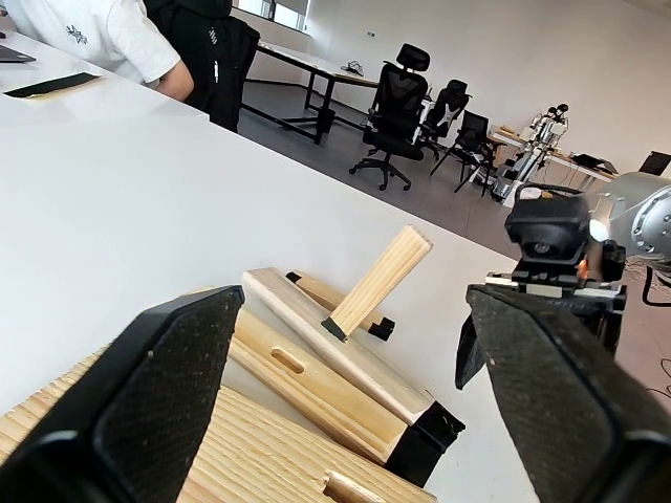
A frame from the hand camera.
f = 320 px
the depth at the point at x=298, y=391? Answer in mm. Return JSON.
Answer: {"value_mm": 235}
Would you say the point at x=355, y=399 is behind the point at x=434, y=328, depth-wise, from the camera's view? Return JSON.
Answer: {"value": false}
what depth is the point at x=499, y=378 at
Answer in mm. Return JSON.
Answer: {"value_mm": 78}
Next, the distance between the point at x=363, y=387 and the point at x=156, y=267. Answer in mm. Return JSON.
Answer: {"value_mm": 226}
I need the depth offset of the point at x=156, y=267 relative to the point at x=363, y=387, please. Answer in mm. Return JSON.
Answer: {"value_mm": 50}
